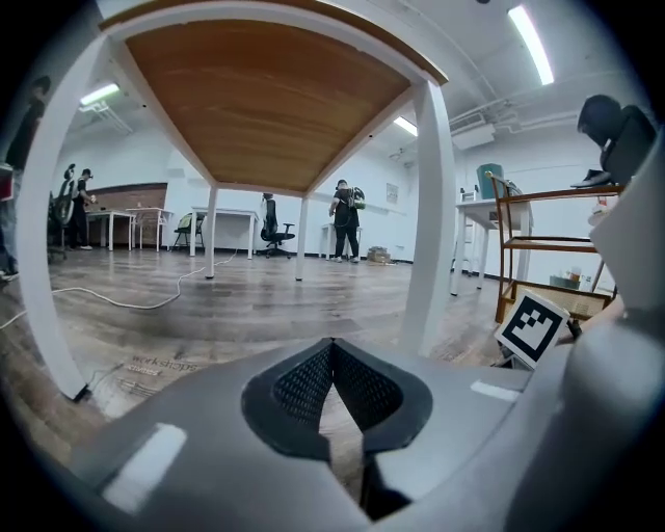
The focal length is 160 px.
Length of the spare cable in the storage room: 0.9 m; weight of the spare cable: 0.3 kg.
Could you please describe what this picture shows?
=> This is a wide-angle view from low in a room with a wood-look floor, looking past a gripper and the underside of a table towards desks, chairs and a few people in the background.
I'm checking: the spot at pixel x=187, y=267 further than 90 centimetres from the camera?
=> Yes.
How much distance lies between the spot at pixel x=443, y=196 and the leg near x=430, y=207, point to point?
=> 2.7 centimetres.
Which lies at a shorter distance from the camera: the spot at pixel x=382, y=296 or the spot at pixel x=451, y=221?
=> The spot at pixel x=451, y=221.
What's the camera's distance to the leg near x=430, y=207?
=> 23.1 centimetres.
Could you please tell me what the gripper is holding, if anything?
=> Nothing; it appears empty.
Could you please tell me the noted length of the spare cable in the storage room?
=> The spare cable's noted length is 0.9 m.
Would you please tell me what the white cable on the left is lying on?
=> The white cable is lying on the floor.
